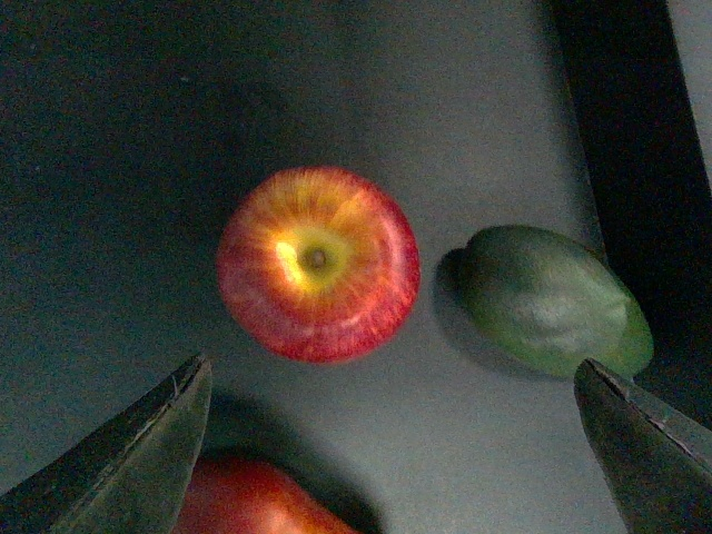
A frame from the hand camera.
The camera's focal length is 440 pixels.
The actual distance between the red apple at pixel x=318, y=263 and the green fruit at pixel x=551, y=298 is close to 96 mm.
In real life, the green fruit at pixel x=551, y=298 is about 91 mm long.
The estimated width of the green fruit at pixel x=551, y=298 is 56 mm.
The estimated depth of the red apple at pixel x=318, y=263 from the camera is 157 mm.
